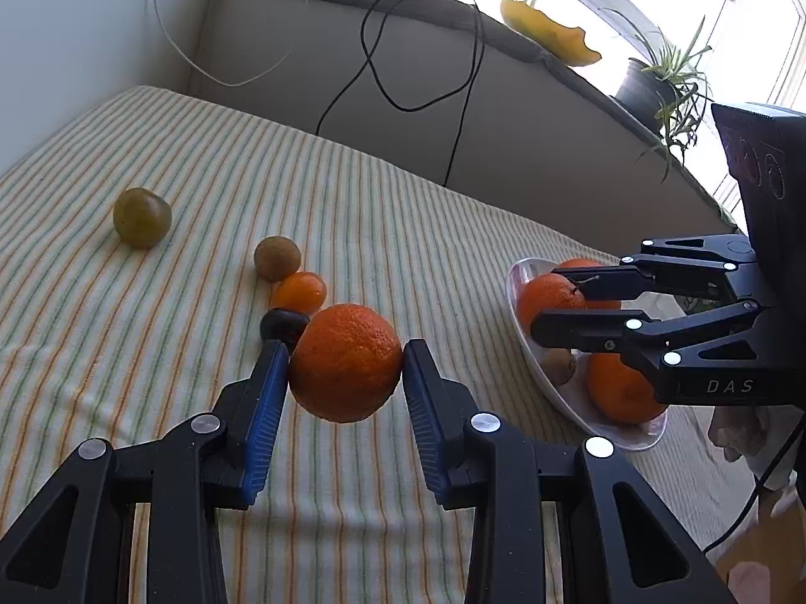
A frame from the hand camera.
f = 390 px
### After trading the spots of the brown kiwi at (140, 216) and the bigger orange at (347, 356), which way would the bigger orange at (347, 356) have moved in the picture, right or left?
a: right
b: left
b

### To increase the gap between the tangerine at (621, 393) and the brown kiwi by moving only the tangerine at (621, 393), do I sweep it left or right in the image?
a: left
b: right
b

### If the photo were rotated 180 degrees, which side would the tangerine at (621, 393) end up on, left or right?
a: right
b: left
b

### If a depth image from this camera shows near things brighter, would the bigger orange at (347, 356) appear darker than the tangerine at (621, 393)?
a: yes
b: no
b

### If a depth image from this camera shows near things brighter, would the bigger orange at (347, 356) appear darker than the brown kiwi?
a: yes
b: no
b

